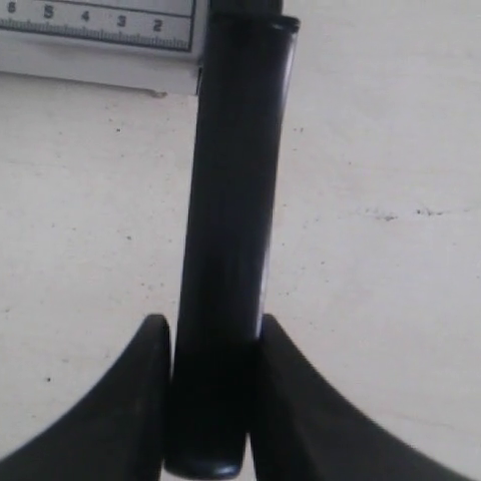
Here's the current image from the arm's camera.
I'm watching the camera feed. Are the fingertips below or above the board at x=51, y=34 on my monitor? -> below
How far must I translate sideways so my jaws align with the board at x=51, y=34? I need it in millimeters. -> left by 45 millimeters
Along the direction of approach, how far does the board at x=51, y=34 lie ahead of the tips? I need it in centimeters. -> 5.5 centimeters
